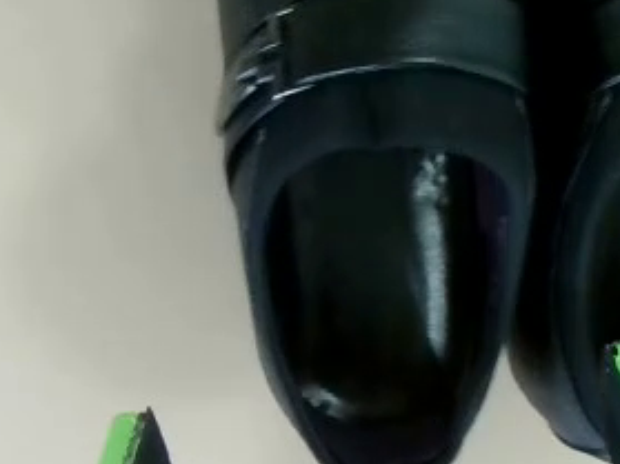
Q: 400 millimeters: is the surface at 276,29 farther than that from the camera?
A: no
Q: Am I right that the surface at 47,385 is closer to the camera than the surface at 252,245, or not?
A: no
Q: The surface at 614,276 — depth (millimeters)? A rough figure will do. Tell me briefly.
A: Looks like 214 millimeters.
